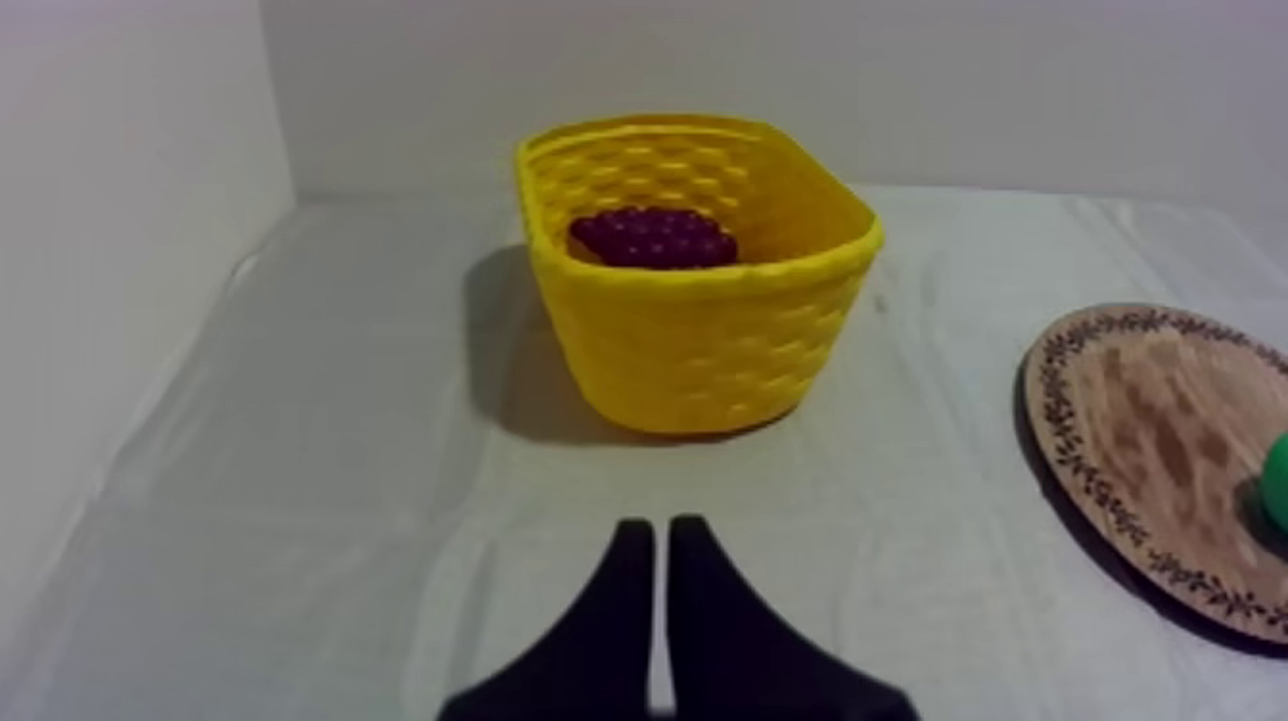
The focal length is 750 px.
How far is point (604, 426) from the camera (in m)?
0.42
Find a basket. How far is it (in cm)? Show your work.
Location: (700, 336)
Opposite edges: (541, 294), (881, 245)
Apparent span = sqrt((881 - 541)^2 + (294 - 245)^2) = 344 px
Actual span ≈ 17.7 cm
Depth = focal length * actual span / apparent span = 750 * 17.7 / 344 = 38.6 cm
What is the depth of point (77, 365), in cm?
37.7
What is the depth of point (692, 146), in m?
0.53
